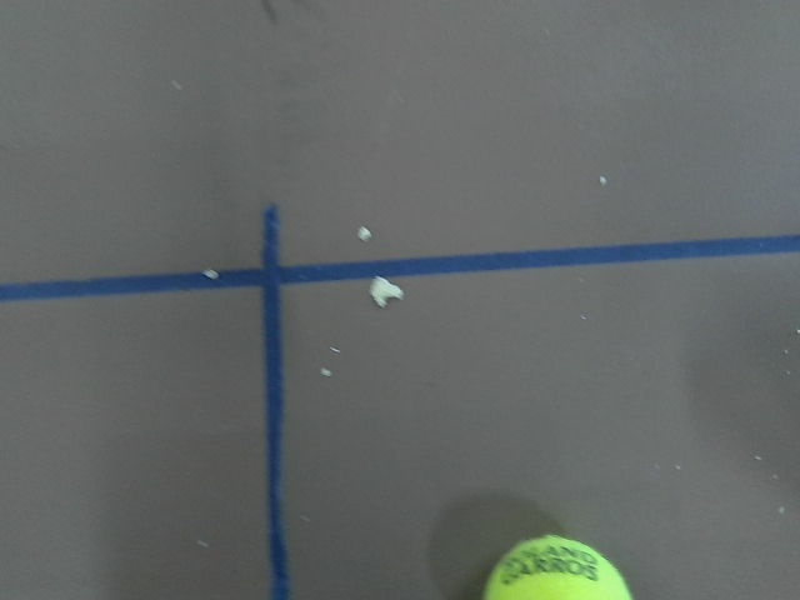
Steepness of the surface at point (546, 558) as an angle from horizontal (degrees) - 72°
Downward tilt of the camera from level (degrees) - 86°
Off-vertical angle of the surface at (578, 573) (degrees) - 30°
